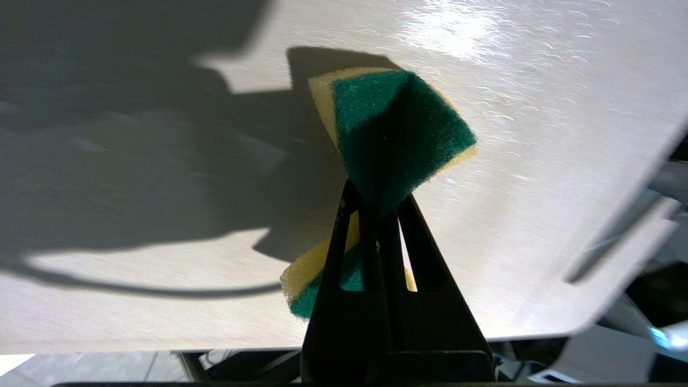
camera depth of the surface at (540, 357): 453 mm
